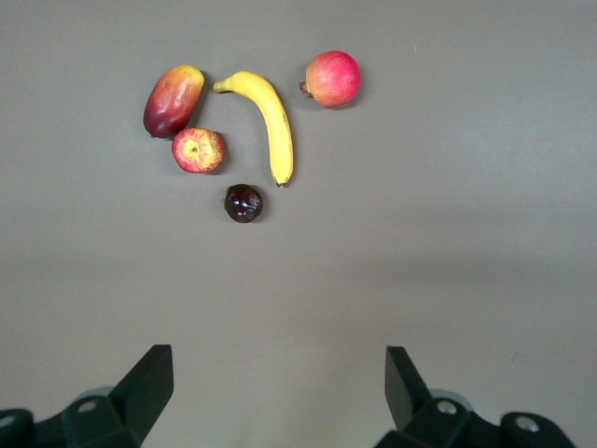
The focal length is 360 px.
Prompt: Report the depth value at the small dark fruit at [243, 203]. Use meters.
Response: Approx. 0.549 meters.

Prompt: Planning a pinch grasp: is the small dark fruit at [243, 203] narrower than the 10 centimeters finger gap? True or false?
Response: True.

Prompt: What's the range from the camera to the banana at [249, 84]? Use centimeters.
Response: Approx. 53.5 centimeters.

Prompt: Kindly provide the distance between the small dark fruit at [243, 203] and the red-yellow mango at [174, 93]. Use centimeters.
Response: Approx. 18.9 centimeters.

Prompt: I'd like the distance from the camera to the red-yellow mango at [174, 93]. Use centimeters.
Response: Approx. 52.9 centimeters.

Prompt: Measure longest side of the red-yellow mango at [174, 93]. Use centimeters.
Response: Approx. 11.7 centimeters.

